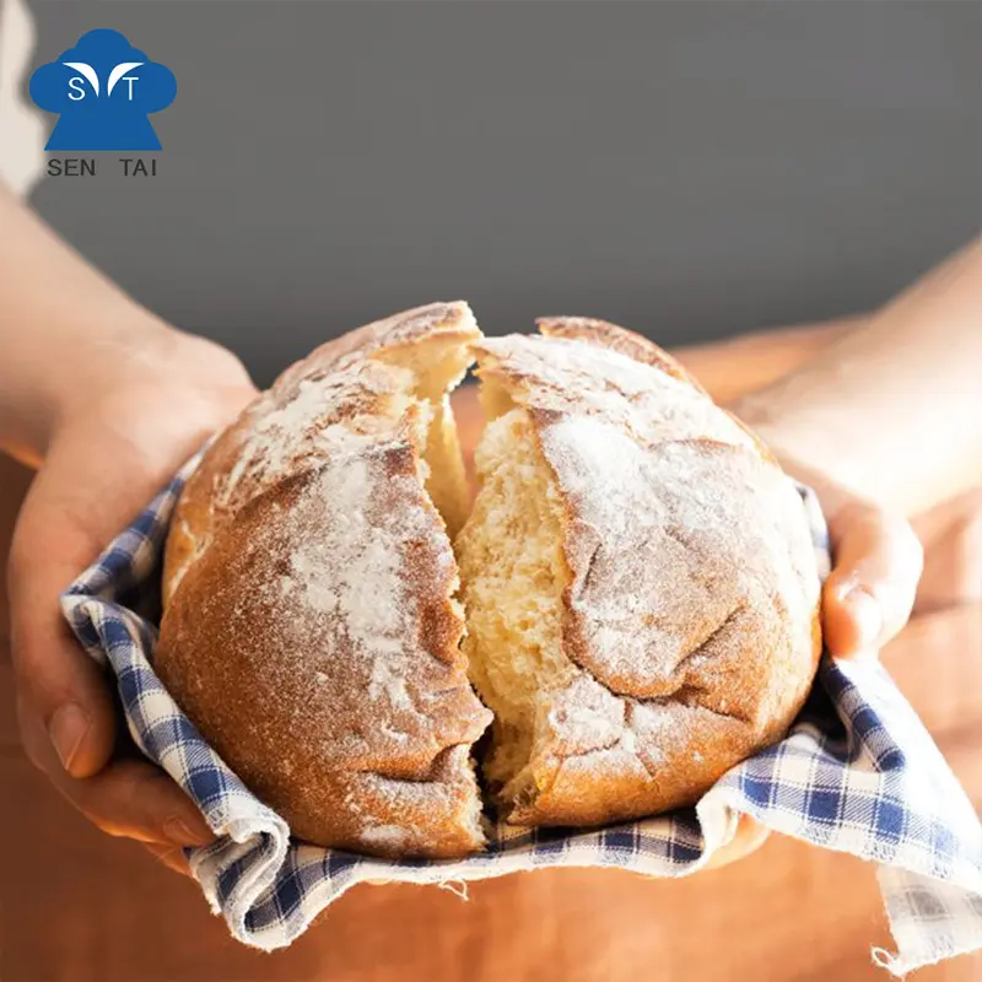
Question: Camera distance of the split bread loaf @ x=508, y=627? Report lengths in inches.
Answer: 20.6 inches

Question: the spot at x=489, y=544 or the spot at x=316, y=12 nearer to camera
Answer: the spot at x=489, y=544

Question: please estimate depth for the spot at x=251, y=696
Report lengths in inches.
Answer: 20.4 inches

Question: What's the distance between the spot at x=495, y=656 and the split bread loaf @ x=508, y=627? Report lengths in inches.
Answer: 0.4 inches

Question: Next, the distance between the spot at x=316, y=12 and the spot at x=251, y=696. Report lengths in inches.
Answer: 14.1 inches

Question: Depth of the spot at x=495, y=656 from the viewer? Report lengths in inches.
Answer: 20.7 inches

